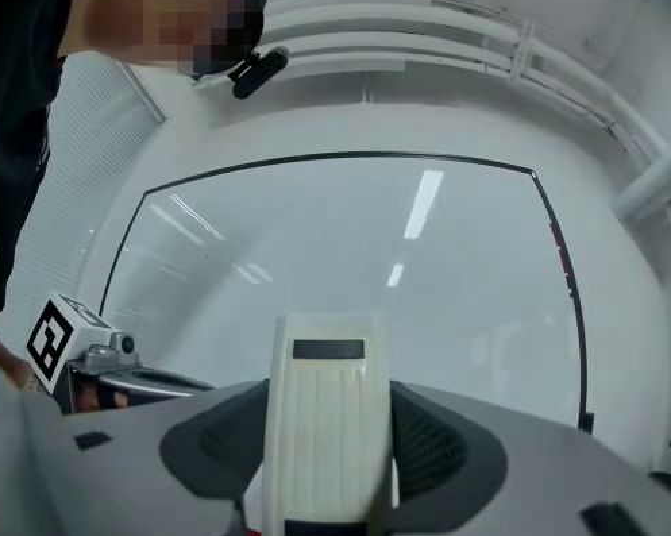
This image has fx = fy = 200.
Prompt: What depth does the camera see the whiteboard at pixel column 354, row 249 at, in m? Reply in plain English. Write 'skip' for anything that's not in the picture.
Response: That's 0.374 metres.

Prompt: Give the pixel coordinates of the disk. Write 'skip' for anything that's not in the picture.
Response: skip

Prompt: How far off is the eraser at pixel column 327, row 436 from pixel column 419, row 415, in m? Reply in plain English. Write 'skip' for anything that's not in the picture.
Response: About 0.039 metres apart.

